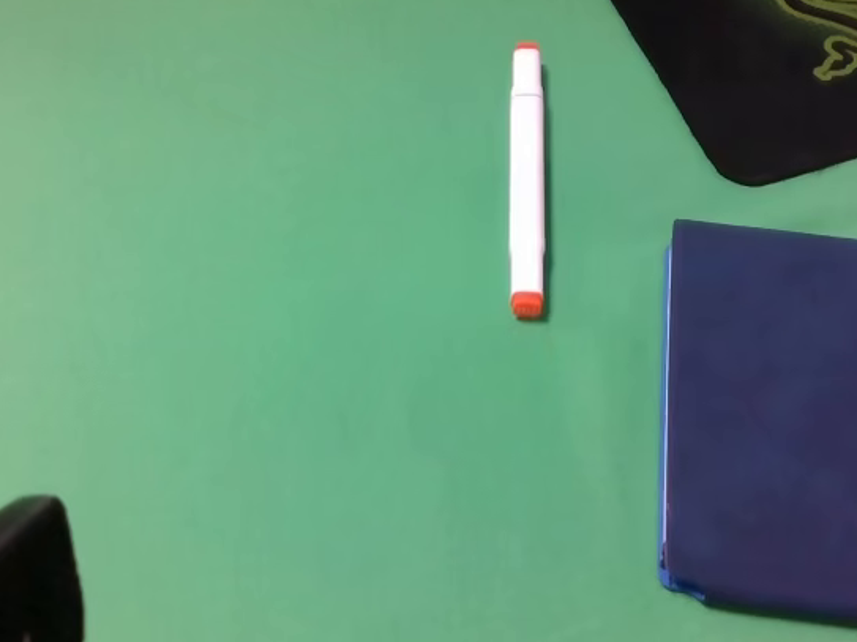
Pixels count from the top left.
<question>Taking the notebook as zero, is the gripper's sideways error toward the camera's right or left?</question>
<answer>left</answer>
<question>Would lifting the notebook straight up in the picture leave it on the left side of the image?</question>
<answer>no</answer>
